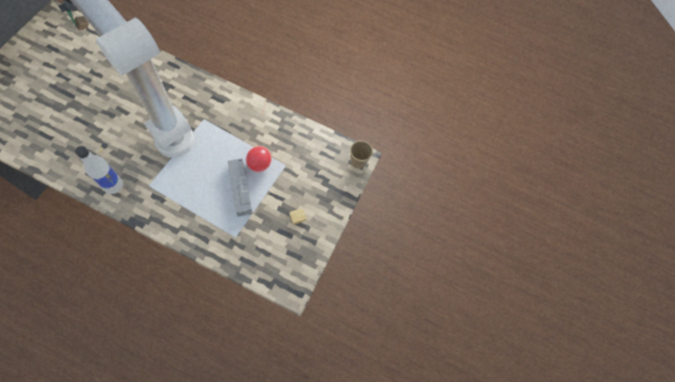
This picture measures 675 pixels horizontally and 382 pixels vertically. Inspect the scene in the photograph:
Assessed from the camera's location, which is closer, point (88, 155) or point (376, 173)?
point (88, 155)

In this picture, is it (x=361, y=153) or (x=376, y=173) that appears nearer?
(x=361, y=153)

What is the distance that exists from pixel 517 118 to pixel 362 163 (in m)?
1.423

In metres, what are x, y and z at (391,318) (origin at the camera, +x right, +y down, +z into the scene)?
(0.243, 0.570, 1.980)

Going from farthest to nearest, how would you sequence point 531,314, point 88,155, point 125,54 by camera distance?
point 531,314 → point 88,155 → point 125,54

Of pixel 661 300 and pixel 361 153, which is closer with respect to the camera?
pixel 361 153

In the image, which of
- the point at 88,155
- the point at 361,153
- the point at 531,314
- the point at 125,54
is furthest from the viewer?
the point at 531,314

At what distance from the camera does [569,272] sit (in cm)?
214.2

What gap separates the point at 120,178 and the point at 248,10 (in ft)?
5.226

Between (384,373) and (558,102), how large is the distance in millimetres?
1786

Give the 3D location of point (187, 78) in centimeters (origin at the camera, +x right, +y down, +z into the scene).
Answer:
(-53.5, -40.2, 156.2)

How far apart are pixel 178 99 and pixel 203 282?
851 mm

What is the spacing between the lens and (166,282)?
6.394 ft

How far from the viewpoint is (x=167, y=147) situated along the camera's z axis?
1.411 meters

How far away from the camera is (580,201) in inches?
90.46

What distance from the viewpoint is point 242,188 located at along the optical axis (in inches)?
54.26

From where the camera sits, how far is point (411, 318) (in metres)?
1.988

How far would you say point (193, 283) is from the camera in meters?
1.958

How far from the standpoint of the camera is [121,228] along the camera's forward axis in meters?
2.023

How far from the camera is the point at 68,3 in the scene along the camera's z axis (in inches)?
50.64

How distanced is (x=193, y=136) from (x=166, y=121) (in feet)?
0.531

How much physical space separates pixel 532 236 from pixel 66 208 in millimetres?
2238

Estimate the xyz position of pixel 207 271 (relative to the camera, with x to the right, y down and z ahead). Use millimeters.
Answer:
(-585, 362, 1985)
